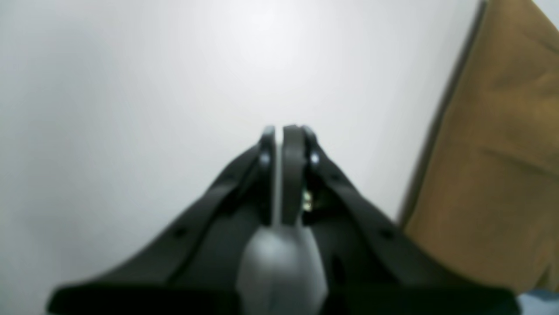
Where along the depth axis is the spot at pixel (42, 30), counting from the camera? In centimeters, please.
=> Close to 10.6 cm.
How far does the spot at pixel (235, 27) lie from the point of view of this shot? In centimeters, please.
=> It's about 11.3 cm away.
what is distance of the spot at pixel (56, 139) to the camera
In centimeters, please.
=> 11.4 cm or so.
